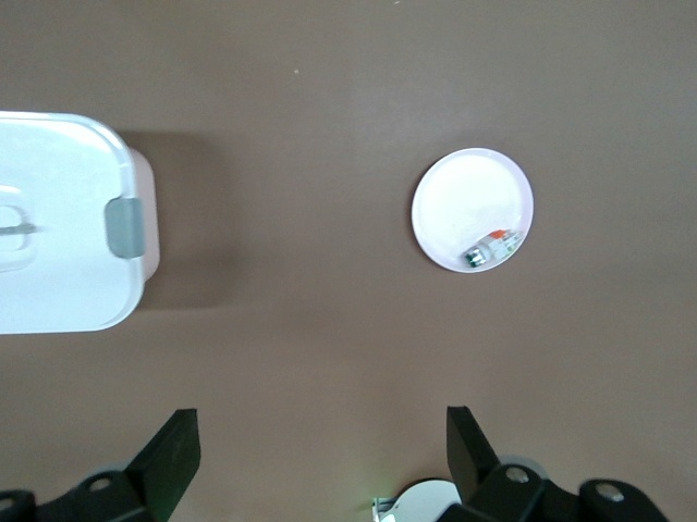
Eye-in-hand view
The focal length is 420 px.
**Question:** In this photo, does the plate at (462, 196) lie less than 300mm from the point the shot was taken from? Format: JSON
**Answer:** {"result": false}

**Question:** Distance of pixel (24, 359) from the lens? Give it in millimetres. Format: JSON
**Answer:** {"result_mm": 641}

**Question:** From the viewpoint of this shot, is pixel (142, 140) under 1000mm away? Format: JSON
**Answer:** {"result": true}

